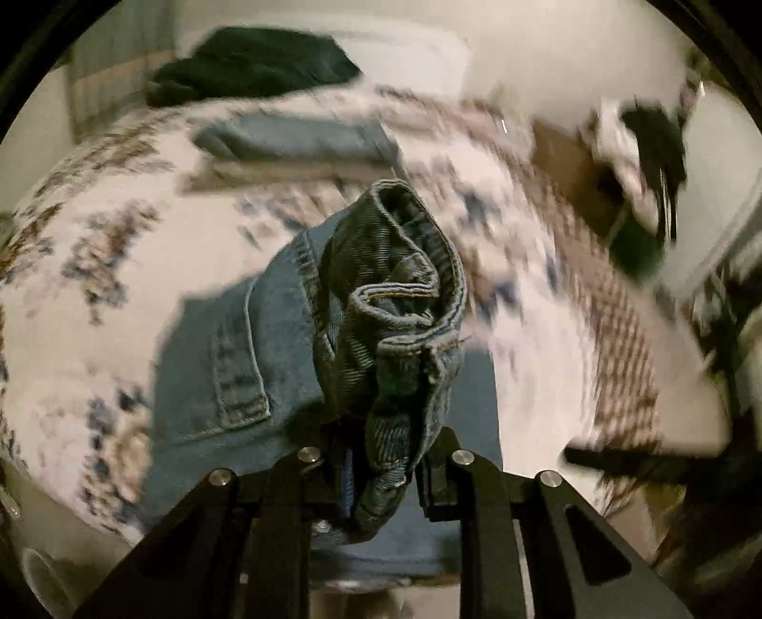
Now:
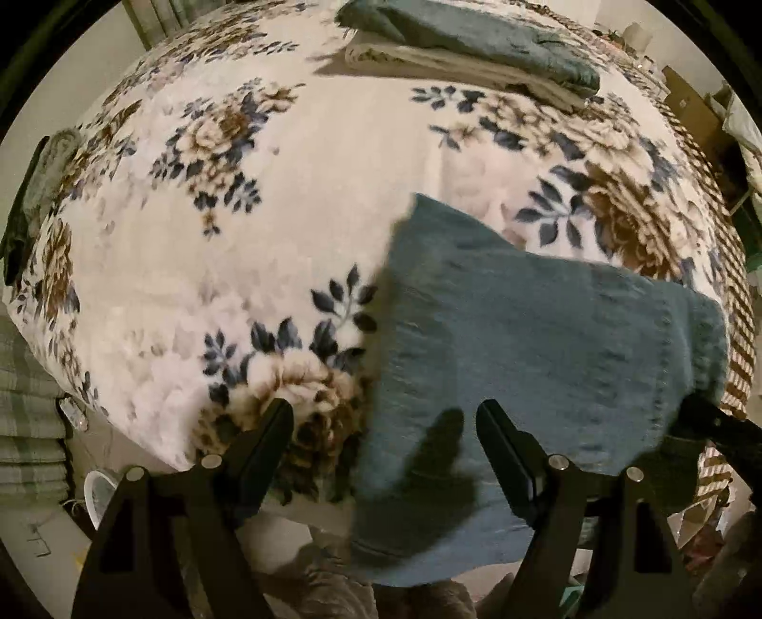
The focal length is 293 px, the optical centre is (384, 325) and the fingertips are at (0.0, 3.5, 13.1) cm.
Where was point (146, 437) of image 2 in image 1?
[52, 482]
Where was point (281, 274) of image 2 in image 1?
[136, 354]
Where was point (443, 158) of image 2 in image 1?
[243, 259]
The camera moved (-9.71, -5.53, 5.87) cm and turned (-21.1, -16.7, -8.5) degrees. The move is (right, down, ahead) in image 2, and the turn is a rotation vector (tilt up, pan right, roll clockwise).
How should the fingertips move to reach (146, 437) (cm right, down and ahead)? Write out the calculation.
Match in image 1: (52, 482)
Lens distortion: too large to triangulate
Depth ~ 19.1 cm
Right of the camera ~ -22.4 cm
Down from the camera ~ 10.6 cm
From the fingertips = (right, down, depth) - fingertips = (-22.4, 10.6, 19.1) - (0.0, 3.5, 13.1) = (-22.4, 7.1, 6.0) cm
If I closed now, would that point be between the fingertips? no
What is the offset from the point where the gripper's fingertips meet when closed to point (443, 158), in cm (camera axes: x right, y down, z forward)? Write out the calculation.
Match in image 1: (243, 259)
Lens distortion: too large to triangulate
Depth ~ 21.6 cm
Right of the camera ~ 5.0 cm
Down from the camera ~ -14.2 cm
From the fingertips = (right, down, depth) - fingertips = (5.0, -14.2, 21.6) - (0.0, 3.5, 13.1) = (5.0, -17.7, 8.5) cm
If I closed now, would that point be between the fingertips? no
